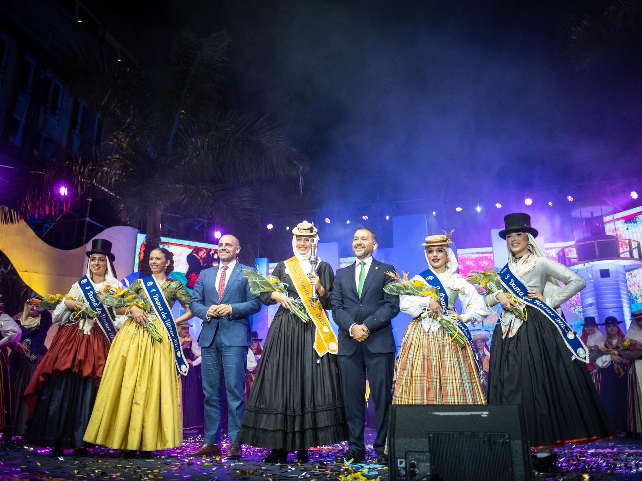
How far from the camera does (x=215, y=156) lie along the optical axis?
383 inches

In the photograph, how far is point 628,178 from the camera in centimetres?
1391

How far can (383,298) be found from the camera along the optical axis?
4385 mm

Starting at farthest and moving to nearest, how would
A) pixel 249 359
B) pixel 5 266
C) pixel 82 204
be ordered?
pixel 82 204 > pixel 5 266 > pixel 249 359

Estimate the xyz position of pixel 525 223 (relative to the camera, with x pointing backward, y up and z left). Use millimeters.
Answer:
(-4547, 155, -1825)

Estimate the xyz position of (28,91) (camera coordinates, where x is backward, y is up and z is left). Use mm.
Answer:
(-18708, 5613, 10984)

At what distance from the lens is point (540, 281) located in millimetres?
4360

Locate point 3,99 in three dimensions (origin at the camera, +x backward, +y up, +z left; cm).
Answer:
(-1739, 493, 1108)

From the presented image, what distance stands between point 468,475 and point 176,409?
2893 mm

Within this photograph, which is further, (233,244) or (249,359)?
(249,359)

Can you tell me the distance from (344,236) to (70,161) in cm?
953

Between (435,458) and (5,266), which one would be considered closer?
(435,458)

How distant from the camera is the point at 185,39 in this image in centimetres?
902

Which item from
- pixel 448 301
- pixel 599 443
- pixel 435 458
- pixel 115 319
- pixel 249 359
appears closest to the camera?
pixel 435 458

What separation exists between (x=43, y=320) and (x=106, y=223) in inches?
398

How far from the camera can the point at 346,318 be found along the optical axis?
4.28 m

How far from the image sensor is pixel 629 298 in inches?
555

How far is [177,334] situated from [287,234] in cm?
1212

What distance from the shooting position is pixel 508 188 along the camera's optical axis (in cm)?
1519

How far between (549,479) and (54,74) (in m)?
9.49

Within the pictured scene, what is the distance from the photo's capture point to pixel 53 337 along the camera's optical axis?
4.77m

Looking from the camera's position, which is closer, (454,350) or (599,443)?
(454,350)

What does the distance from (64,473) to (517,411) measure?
10.0ft
